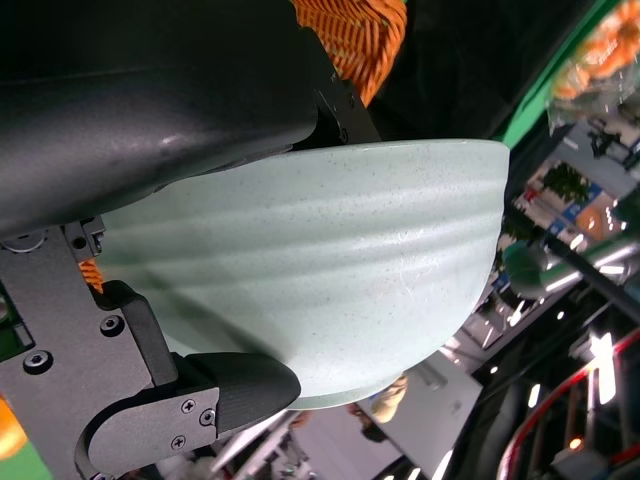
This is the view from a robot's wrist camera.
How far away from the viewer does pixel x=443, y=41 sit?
Looks like 25.8 in.

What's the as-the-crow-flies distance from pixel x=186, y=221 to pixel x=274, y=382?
I'd say 1.6 in.

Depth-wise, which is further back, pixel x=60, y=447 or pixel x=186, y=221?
That would be pixel x=186, y=221.

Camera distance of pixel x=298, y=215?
Estimated at 3.2 in.

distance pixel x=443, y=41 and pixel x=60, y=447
It's about 29.1 in.

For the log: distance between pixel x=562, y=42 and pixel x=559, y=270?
About 33.6 in.

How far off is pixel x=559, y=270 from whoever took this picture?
It's roughly 48.5 in from the lens.

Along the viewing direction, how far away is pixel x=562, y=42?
Estimated at 22.7 in.

